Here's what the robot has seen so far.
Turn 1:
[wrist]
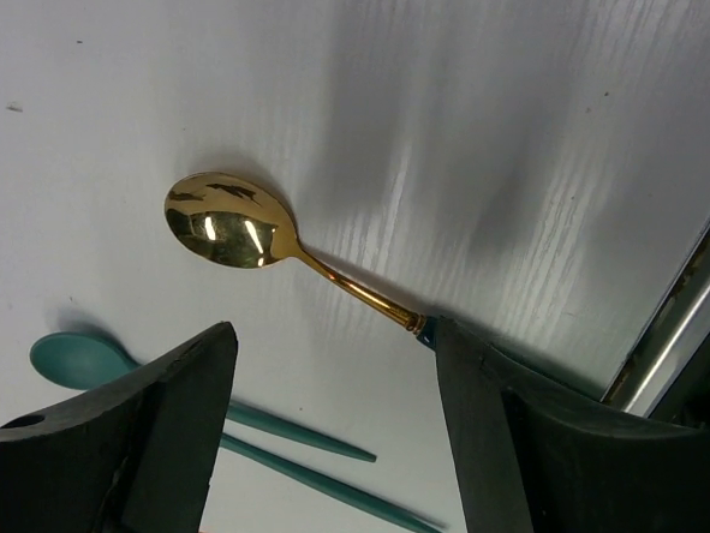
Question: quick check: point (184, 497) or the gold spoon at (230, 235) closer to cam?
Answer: point (184, 497)

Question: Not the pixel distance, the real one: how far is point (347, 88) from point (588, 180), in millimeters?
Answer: 76 mm

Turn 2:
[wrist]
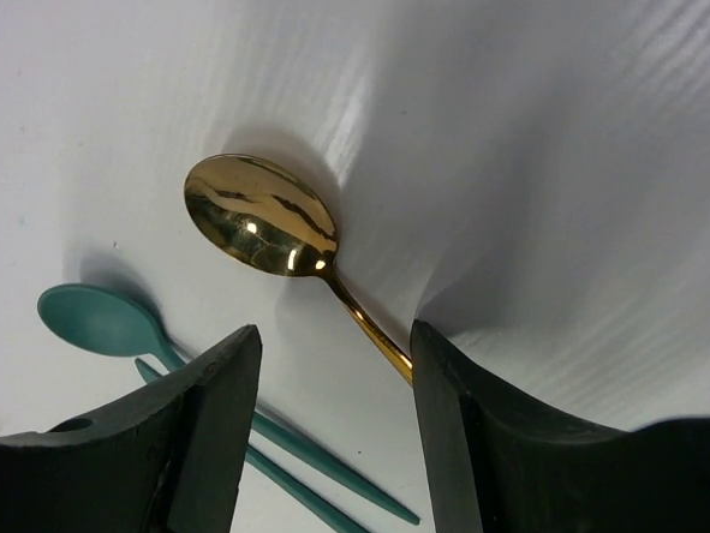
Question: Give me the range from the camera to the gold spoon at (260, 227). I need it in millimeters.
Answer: 129 mm

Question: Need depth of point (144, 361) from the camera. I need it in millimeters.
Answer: 206 mm

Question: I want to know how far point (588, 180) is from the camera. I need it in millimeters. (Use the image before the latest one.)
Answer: 139 mm

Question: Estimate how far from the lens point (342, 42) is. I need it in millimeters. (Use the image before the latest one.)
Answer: 138 mm

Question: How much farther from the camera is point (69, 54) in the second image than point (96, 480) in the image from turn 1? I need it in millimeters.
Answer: 70 mm

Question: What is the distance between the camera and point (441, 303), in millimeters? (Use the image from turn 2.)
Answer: 140 mm

